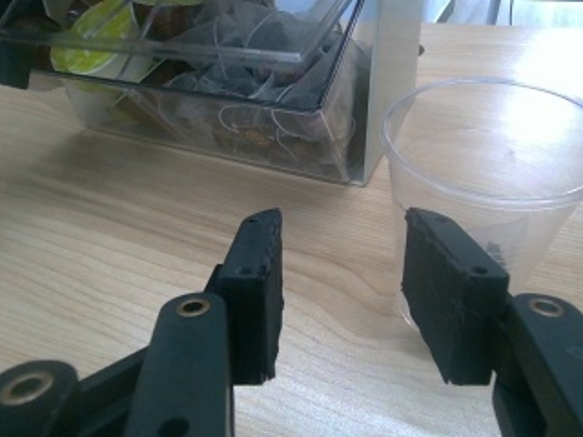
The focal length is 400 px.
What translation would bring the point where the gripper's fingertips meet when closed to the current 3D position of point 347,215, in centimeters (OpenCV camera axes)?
(1.9, -0.8, 12.3)

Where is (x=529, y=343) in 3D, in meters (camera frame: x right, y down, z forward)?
(0.038, 0.020, 0.060)

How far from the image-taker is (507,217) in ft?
0.34

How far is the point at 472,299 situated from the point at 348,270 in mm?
135

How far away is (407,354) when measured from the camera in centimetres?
16.9

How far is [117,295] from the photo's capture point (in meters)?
0.21

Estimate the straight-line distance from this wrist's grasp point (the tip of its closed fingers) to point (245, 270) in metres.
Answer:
0.04

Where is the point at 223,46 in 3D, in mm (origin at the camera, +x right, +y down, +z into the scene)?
(-44, -111, 258)

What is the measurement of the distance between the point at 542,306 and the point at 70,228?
0.875 feet

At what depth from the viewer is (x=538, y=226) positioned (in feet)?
0.35

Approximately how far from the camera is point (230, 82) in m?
0.25

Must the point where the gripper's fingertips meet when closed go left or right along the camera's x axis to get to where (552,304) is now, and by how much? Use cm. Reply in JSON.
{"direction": "right", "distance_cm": 3.2}

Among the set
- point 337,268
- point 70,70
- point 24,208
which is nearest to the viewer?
point 337,268

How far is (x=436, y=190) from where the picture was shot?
10.6cm

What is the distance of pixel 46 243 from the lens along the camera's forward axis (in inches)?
9.92

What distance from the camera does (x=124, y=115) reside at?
289 mm

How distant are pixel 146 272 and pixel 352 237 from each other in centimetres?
11.6

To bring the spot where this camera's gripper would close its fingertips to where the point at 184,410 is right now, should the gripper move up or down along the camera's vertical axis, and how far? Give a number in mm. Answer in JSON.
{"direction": "down", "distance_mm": 18}

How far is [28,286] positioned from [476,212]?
0.773 feet

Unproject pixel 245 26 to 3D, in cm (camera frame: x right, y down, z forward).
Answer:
(-3.0, -12.4, 25.7)

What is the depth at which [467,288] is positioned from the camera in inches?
2.78

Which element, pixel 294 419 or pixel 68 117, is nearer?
pixel 294 419

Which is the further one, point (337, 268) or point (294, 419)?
point (337, 268)

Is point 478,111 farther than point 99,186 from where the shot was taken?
No

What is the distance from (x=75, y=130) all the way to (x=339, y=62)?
27.4 cm

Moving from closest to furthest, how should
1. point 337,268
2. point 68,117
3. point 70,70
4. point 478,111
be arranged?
point 478,111 → point 337,268 → point 70,70 → point 68,117

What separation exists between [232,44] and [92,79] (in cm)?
8.7
